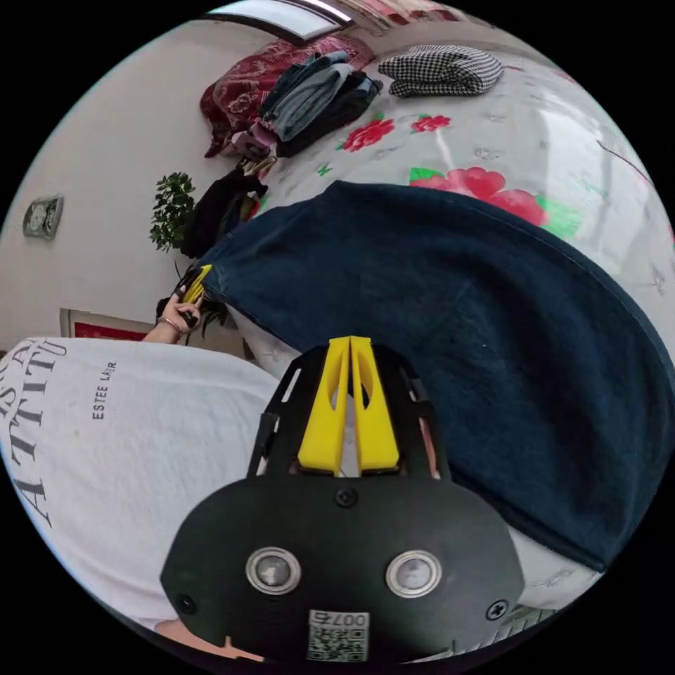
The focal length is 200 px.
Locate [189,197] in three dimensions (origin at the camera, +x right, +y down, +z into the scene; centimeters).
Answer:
(-81.8, -80.2, 70.8)

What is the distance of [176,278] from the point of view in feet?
4.000

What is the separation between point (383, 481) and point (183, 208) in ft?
4.492

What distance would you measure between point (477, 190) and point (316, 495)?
0.329 metres

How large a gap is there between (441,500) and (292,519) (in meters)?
0.040

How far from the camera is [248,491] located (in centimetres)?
4.4

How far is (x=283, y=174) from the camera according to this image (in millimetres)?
572

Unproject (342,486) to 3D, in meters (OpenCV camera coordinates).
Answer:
(0.001, 0.039, 0.046)

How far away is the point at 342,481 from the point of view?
4.8 cm

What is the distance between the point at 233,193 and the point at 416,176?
0.726 meters

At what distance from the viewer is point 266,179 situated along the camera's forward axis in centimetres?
68.6

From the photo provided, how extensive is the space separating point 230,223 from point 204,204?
0.437 feet

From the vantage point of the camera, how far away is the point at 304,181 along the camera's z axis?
1.483 ft

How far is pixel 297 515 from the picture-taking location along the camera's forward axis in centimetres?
3.9

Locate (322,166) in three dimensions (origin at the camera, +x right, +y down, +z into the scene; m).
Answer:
(-0.045, -0.482, 0.409)

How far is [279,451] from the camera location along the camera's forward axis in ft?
0.201

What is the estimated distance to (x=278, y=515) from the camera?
0.039 meters
